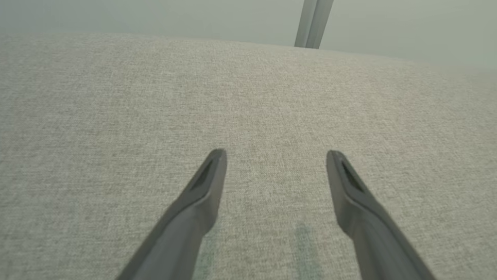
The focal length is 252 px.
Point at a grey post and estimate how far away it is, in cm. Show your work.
Position in the image: (318, 8)
Endpoints: (303, 3), (331, 9)
Size in the image = √((331 - 303)² + (9 - 3)²) = 29 px
Real size ≈ 6.9 cm
Distance = focal length · real size / size in the image = 252 · 6.9 / 29 = 60.0 cm
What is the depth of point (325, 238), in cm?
12.9
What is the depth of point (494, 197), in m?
0.170
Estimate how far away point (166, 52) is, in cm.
25.6
